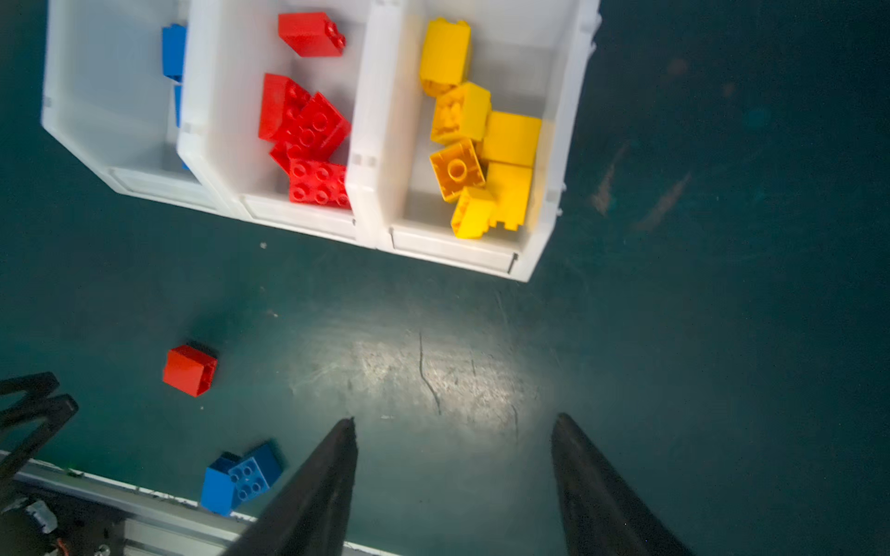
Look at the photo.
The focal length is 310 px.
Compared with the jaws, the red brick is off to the left.
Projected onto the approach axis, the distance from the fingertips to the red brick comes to 16.2 cm.
